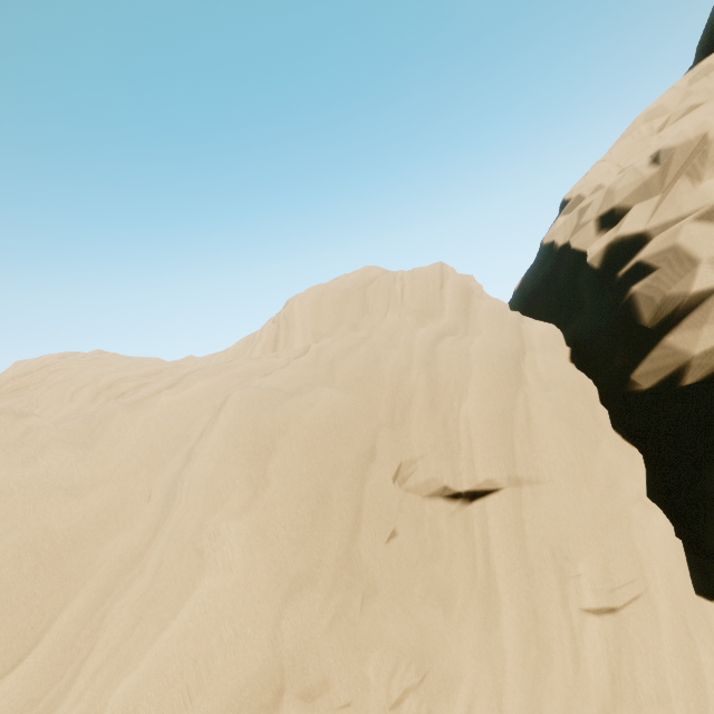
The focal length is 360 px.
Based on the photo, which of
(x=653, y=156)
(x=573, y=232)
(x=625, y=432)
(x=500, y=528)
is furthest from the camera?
(x=573, y=232)

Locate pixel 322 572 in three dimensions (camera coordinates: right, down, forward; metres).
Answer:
(-0.61, 3.89, 6.43)

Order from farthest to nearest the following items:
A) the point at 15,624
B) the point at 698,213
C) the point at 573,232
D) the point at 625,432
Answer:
the point at 573,232
the point at 625,432
the point at 698,213
the point at 15,624

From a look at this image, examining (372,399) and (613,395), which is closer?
(372,399)

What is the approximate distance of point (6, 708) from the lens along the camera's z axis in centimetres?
468

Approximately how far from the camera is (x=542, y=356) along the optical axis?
11.3m

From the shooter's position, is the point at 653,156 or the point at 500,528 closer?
the point at 500,528

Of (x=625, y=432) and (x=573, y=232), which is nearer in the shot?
(x=625, y=432)

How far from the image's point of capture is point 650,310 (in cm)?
966

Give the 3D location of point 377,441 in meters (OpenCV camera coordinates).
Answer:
(0.49, 1.99, 8.45)

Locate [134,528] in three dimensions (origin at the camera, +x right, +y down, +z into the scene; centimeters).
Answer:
(-426, 328, 683)

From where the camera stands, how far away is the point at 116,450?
304 inches

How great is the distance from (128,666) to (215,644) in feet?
3.66

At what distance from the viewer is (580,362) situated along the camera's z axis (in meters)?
11.9

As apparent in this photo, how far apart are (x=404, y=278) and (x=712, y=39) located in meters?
16.7

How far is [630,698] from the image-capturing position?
22.6ft

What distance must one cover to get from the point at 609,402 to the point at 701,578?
19.3 feet

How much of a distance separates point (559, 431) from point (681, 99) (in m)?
15.7

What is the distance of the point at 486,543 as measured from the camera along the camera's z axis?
8.27 meters

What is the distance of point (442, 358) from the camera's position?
1035 cm

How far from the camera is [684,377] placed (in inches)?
355

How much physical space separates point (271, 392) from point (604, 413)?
926cm

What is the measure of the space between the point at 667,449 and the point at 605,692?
6755mm
